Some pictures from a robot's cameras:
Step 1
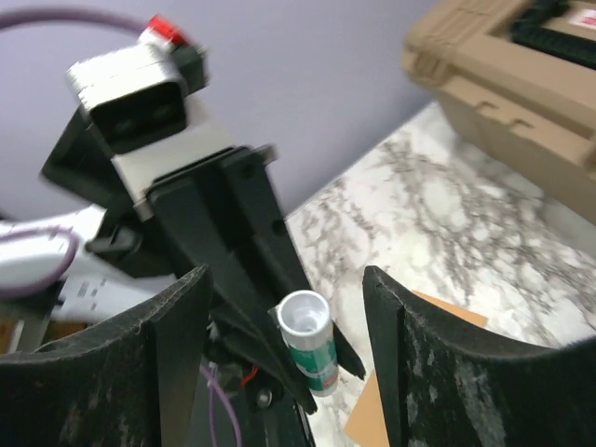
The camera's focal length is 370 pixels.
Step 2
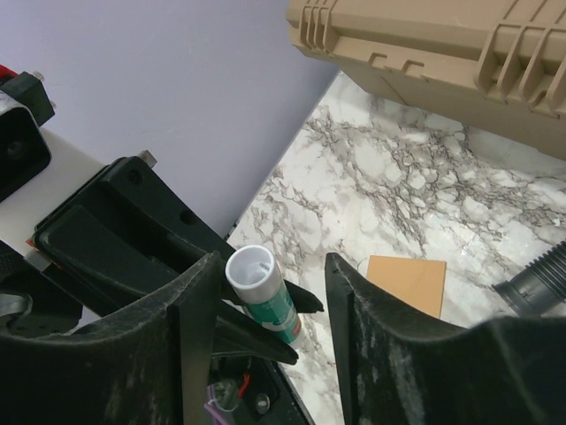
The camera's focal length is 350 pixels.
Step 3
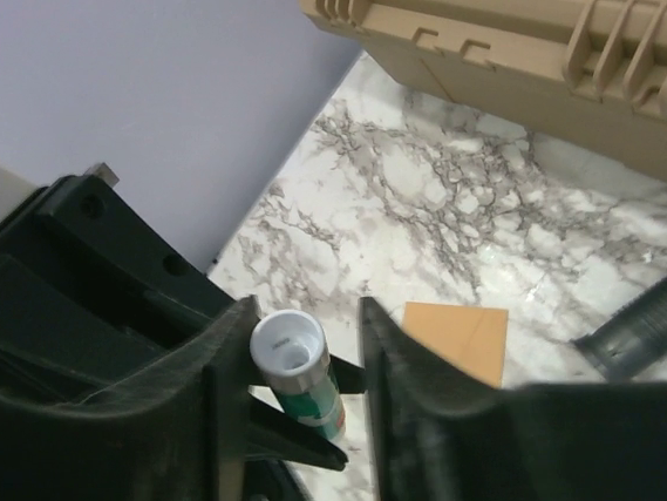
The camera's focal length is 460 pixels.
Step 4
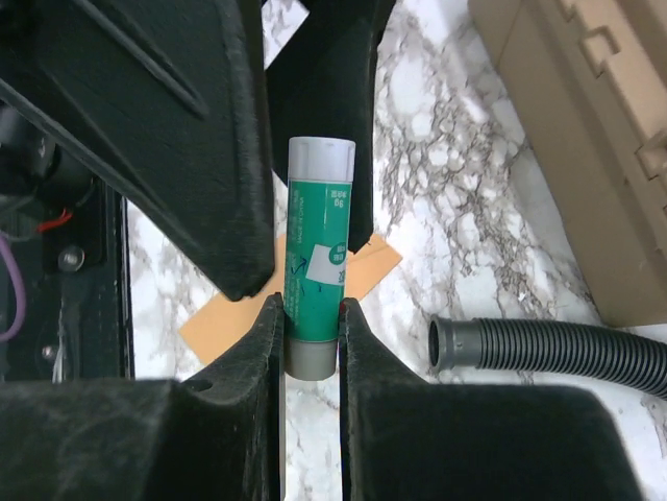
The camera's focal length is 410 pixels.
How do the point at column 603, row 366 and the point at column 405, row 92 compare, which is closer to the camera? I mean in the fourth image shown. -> the point at column 603, row 366
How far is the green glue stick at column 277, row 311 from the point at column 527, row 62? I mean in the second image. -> about 24.7 cm
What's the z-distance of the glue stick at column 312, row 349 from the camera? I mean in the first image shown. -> about 14.3 cm
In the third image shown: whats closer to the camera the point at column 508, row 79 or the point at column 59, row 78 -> the point at column 508, row 79
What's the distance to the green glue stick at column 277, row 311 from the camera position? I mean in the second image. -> about 14.8 cm
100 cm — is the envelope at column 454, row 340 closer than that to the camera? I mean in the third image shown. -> yes
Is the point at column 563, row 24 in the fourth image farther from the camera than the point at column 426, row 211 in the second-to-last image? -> no
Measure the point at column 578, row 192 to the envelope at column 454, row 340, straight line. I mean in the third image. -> about 18.4 cm
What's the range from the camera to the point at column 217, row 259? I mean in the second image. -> about 13.7 cm
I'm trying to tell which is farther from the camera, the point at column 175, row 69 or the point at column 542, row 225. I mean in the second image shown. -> the point at column 175, row 69
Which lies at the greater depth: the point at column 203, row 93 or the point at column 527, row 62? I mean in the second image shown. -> the point at column 203, row 93
